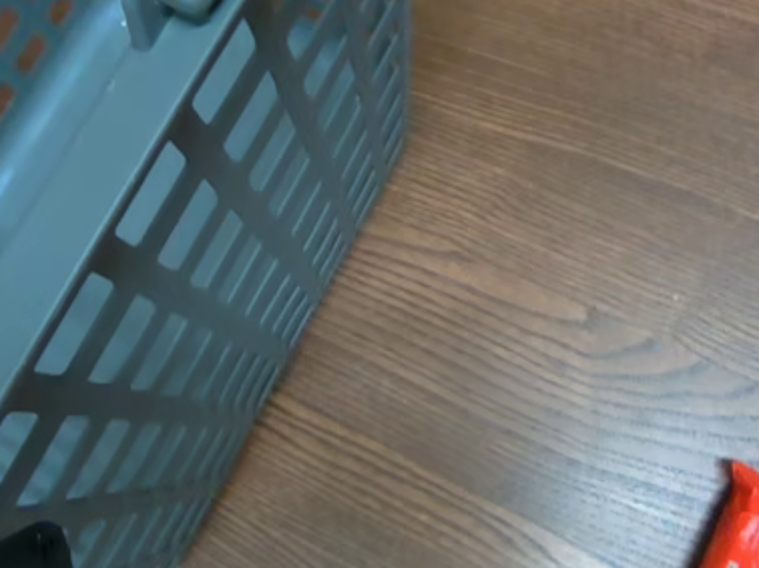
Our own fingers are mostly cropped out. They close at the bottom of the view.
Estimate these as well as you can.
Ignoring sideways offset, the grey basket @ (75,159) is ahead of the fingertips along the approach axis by 0.069 metres.
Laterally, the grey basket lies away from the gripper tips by 0.070 metres left.
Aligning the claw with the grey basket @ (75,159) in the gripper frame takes 0.070 metres left and 0.044 metres up.
